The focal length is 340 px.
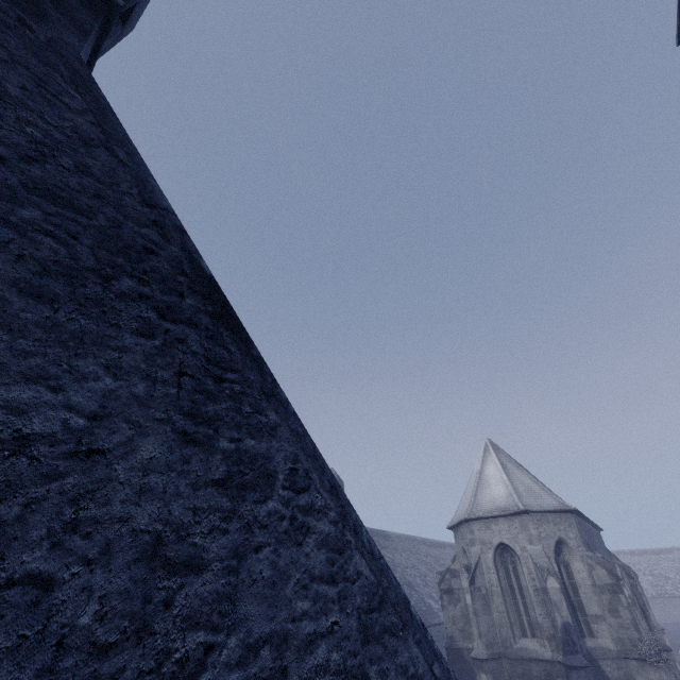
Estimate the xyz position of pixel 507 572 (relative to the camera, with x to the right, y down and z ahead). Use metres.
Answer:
(7.94, 11.01, 16.12)

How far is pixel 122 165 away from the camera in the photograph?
260cm

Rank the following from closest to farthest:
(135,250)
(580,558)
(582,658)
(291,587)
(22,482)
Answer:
1. (22,482)
2. (291,587)
3. (135,250)
4. (582,658)
5. (580,558)

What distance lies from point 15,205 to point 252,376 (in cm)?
173

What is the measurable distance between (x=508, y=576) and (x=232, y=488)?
1924 cm

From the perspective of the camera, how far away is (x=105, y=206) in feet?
7.68

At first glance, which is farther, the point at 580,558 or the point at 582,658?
the point at 580,558

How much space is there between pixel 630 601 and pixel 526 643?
15.0ft

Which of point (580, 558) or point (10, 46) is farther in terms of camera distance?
point (580, 558)

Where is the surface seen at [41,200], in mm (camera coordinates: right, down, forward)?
(-1784, -836, 2035)

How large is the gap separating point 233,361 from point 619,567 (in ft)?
66.2

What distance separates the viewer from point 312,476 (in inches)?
108

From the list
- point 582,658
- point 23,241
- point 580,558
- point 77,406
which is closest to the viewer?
point 77,406

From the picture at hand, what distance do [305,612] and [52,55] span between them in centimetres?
434

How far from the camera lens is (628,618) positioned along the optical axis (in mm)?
13914

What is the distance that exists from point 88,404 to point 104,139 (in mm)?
2062

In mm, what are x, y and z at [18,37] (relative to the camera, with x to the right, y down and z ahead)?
(-2245, -2112, 2375)

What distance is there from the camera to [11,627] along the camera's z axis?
1.29m

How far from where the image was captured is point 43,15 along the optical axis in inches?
103

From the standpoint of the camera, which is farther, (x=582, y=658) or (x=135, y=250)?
(x=582, y=658)

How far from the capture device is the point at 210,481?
2098 millimetres

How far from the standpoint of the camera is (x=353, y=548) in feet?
9.00

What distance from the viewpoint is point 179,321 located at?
2.40 meters
